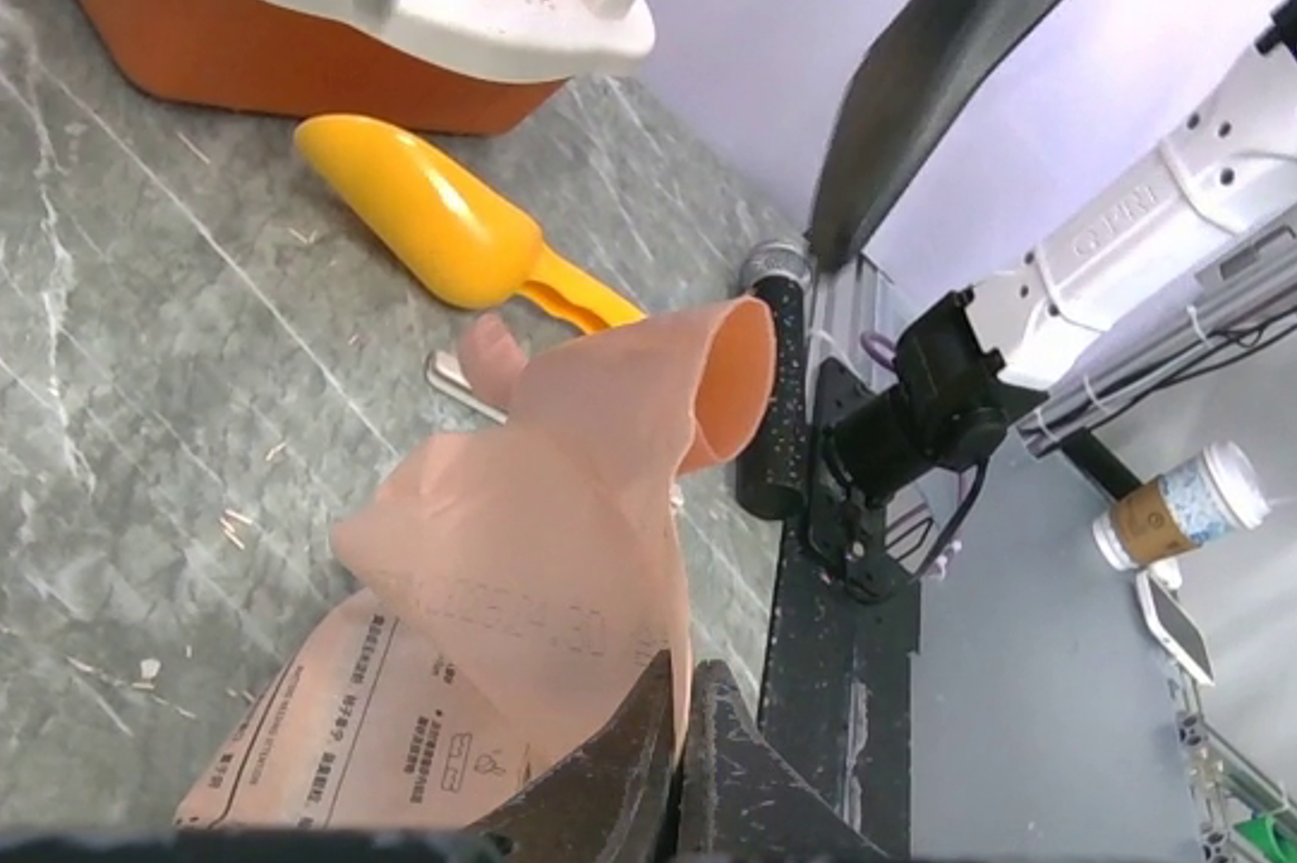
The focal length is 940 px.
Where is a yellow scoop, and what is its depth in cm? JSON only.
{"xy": [473, 248], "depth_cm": 43.3}
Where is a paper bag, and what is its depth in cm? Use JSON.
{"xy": [514, 554], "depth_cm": 18.8}
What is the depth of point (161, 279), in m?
0.368
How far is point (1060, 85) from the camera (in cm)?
72.1
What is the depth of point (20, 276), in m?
0.330
